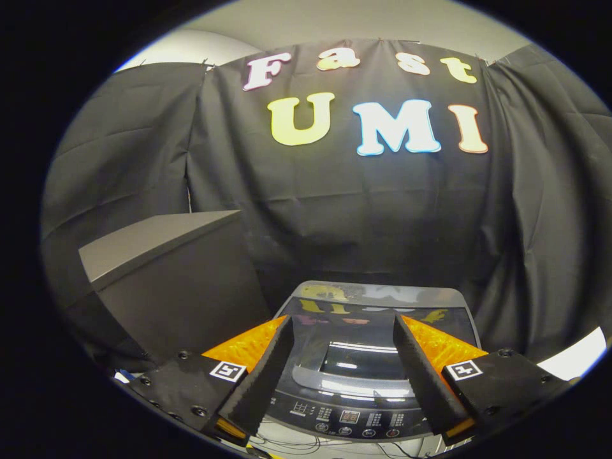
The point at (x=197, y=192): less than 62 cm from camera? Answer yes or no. no
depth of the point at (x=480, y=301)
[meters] Its depth is about 0.690 m.
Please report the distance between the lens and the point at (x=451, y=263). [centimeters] Estimated at 74.1 cm.
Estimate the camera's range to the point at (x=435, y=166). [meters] I'd estimate 0.671 m.
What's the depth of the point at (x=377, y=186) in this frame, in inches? The point at (x=377, y=186) sits about 30.1 in away.
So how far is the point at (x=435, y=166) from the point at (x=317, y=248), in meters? Approximately 0.644 m.
